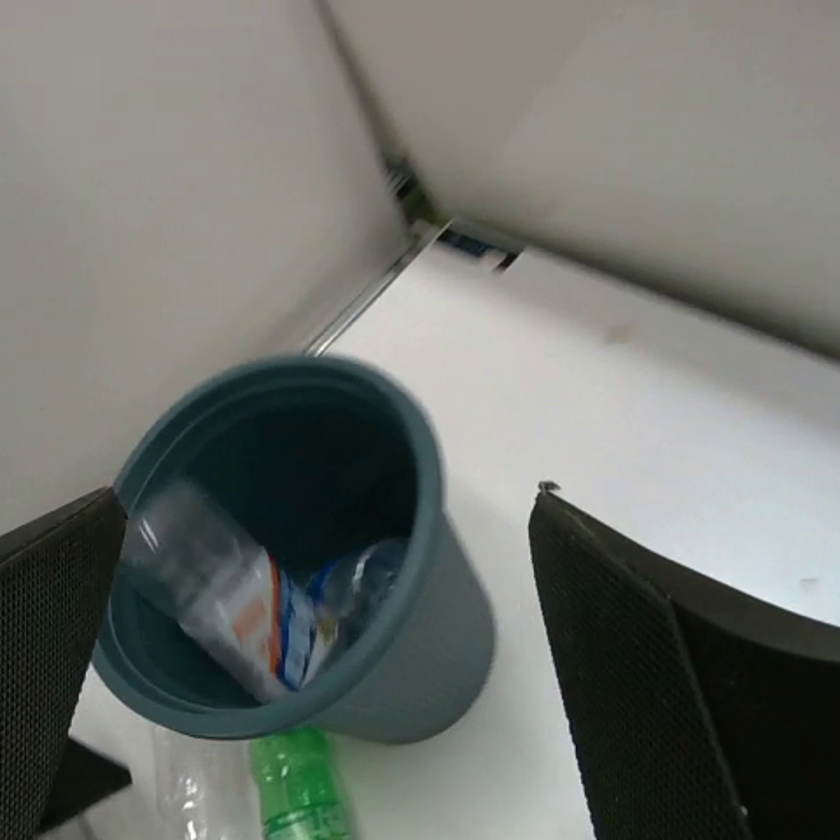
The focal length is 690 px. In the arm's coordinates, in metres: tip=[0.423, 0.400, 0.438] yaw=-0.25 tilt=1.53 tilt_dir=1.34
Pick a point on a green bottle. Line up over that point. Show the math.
Green bottle: pixel (291, 762)
Where the gripper would land: (598, 796)
Gap right in the picture ≈ -0.206 m
Gap up in the picture ≈ 0.027 m
Picture right, in the arm's axes = (cos(yaw), sin(yaw)) = (cos(-0.25), sin(-0.25)) = (0.969, -0.247)
Picture up, in the arm's axes = (-sin(yaw), cos(yaw)) = (0.247, 0.969)
Move = gap right * picture right + gap up * picture up = -0.206 * (0.969, -0.247) + 0.027 * (0.247, 0.969) = (-0.193, 0.077) m
New position = tip + move = (0.423, 0.400) + (-0.193, 0.077) = (0.230, 0.477) m
Length of the move = sqrt((-0.193)^2 + 0.077^2) = 0.208 m
Lined up already (within 0.02 m)? 0.208 >= 0.02, so no
